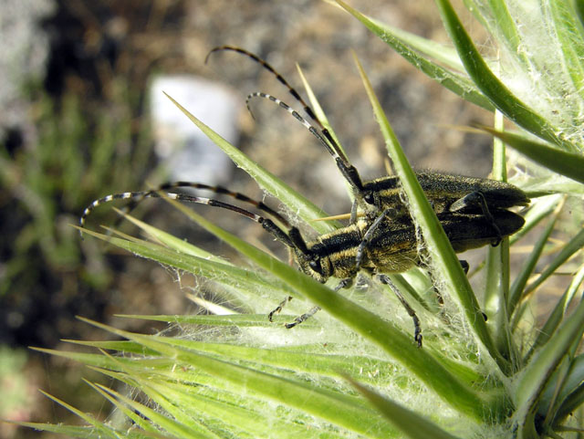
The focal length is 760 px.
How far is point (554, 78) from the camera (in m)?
0.051
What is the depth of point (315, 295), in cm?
4.0
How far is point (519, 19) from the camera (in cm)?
5.2
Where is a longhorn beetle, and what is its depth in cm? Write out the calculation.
Position in the image: (349, 240)
Opposite edges: (83, 214), (517, 229)
Size in pixels = √((517 − 83)² + (229 − 214)²) = 434 px
Physical size ≈ 3.4 cm
Distance from the camera = focal length × physical size / size in pixels = 760 × 3.4 / 434 = 6.0 cm
